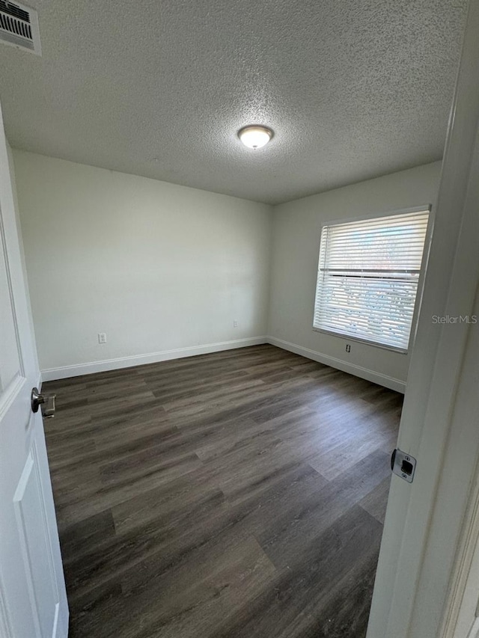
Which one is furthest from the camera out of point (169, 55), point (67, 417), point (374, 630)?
point (67, 417)

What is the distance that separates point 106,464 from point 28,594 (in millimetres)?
1312

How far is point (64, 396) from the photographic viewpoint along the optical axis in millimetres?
2758

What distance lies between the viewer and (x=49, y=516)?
92 centimetres

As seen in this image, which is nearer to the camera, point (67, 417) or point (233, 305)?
point (67, 417)

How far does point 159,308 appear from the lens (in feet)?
12.3

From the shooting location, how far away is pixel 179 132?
7.31 feet

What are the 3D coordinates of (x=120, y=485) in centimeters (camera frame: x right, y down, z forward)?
(-78, 108, 168)

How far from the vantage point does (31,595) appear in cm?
67

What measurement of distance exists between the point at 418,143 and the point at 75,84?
2.70m

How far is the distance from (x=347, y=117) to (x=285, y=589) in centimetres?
290

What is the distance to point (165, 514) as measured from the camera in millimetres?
1481

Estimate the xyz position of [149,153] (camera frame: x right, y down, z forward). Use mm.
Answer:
(-921, -1689, 2629)

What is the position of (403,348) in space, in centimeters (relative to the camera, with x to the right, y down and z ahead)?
(191, 34, 300)

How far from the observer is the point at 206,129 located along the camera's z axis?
7.10 ft

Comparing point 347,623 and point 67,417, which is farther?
point 67,417

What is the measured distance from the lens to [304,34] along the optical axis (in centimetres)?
130

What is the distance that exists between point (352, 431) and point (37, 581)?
7.44ft

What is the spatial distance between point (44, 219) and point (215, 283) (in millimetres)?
2266

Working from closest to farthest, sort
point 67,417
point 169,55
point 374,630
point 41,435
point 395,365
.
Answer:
point 374,630 → point 41,435 → point 169,55 → point 67,417 → point 395,365

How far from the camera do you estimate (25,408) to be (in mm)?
733

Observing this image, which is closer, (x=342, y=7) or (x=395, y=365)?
(x=342, y=7)

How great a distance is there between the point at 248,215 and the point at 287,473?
3.79 meters
